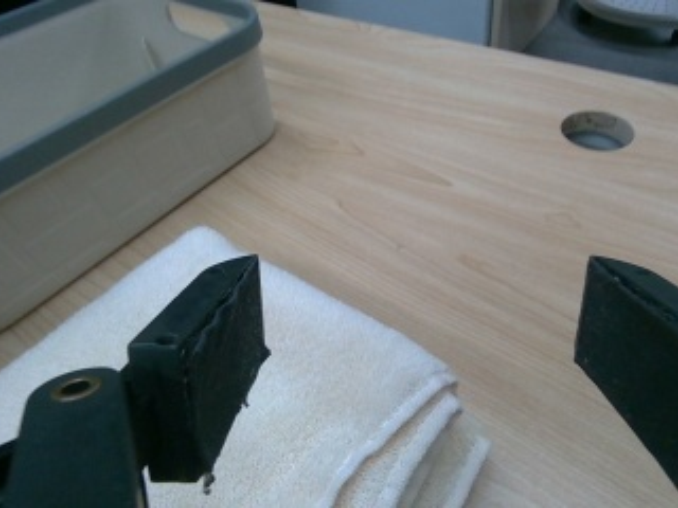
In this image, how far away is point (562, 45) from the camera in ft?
4.94

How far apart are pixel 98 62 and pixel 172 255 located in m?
0.29

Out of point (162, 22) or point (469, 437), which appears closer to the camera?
point (469, 437)

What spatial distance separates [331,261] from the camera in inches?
10.51

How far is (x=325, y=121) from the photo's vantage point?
365mm

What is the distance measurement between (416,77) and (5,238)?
0.31 meters

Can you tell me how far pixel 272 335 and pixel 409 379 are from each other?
0.06 m

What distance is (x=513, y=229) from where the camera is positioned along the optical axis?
10.27 inches

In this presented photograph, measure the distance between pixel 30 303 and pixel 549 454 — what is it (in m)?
0.28

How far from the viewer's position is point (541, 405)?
0.631 feet

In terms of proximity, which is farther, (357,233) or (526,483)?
(357,233)

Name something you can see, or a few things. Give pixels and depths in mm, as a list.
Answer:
- bin [68,136]: 240 mm

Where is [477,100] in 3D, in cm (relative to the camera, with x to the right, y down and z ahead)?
(11.0, -12.2, 35.5)

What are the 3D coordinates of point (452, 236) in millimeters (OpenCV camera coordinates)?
(67, -11, 265)

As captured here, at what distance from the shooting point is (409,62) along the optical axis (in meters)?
0.41

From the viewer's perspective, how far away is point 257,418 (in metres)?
0.16

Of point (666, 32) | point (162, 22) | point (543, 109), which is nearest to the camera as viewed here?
point (543, 109)

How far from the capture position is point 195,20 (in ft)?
1.28
